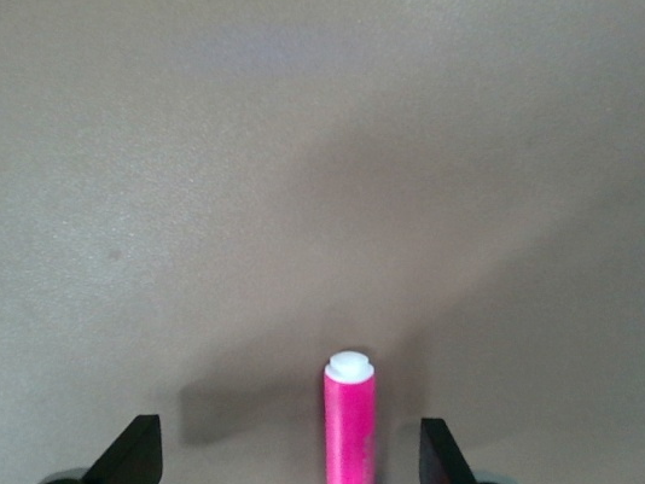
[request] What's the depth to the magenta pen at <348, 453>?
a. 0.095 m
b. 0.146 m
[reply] b
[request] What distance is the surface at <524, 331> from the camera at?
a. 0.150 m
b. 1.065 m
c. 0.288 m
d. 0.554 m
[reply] a
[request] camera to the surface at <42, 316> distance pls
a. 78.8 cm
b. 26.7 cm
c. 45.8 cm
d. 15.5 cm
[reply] d
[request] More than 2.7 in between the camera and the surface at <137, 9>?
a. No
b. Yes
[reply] b
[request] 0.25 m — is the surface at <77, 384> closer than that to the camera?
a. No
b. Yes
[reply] b
